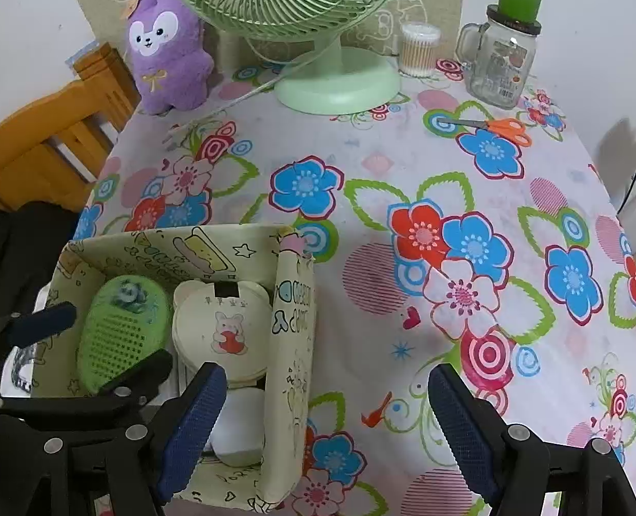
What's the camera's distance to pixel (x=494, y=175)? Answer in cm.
29.7 centimeters.
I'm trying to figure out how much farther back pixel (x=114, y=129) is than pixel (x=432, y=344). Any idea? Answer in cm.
31.0 centimeters.
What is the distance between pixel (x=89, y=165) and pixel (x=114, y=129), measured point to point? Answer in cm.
12.3 centimeters.
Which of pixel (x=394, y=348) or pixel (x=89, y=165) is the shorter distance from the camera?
Pixel (x=394, y=348).
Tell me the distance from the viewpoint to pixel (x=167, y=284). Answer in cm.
23.5 centimeters.
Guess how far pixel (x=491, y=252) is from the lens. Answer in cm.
25.8 centimeters.
